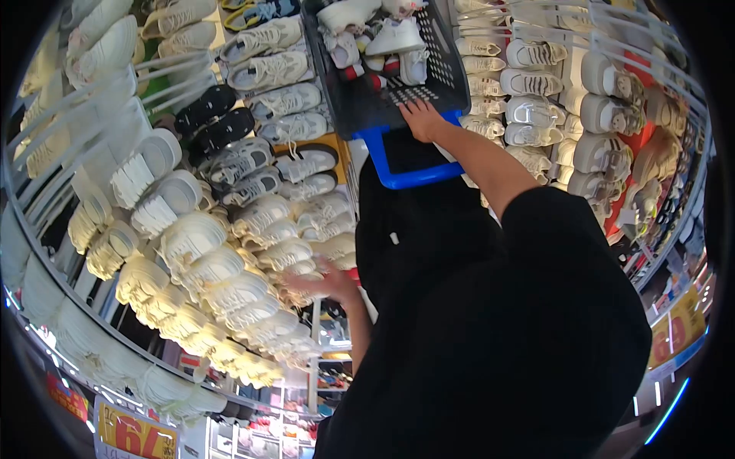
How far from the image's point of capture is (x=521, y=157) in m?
0.66

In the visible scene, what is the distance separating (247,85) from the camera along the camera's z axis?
0.52m

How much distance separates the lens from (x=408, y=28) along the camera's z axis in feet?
1.75

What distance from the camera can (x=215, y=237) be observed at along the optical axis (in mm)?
436

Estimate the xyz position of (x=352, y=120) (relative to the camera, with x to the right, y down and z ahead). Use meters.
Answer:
(-0.025, -0.271, 0.634)

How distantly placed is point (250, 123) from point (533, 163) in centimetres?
93.0

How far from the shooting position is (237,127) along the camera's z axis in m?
0.57

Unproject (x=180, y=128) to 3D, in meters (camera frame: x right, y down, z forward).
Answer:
(-0.497, -0.242, 0.477)

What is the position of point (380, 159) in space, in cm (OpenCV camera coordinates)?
(4.3, -12.4, 51.2)

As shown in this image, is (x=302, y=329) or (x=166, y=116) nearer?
(x=166, y=116)

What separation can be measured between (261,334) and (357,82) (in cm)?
93.9

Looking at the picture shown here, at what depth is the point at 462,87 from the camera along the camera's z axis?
546 millimetres

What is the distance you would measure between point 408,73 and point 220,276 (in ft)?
2.75

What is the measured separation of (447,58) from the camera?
55.4cm

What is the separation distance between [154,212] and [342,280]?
41.5 cm

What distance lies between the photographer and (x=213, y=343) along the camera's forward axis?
1.880ft

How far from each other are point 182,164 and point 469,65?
1.17m

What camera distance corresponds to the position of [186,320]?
1.627ft

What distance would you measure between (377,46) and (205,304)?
96.7 cm
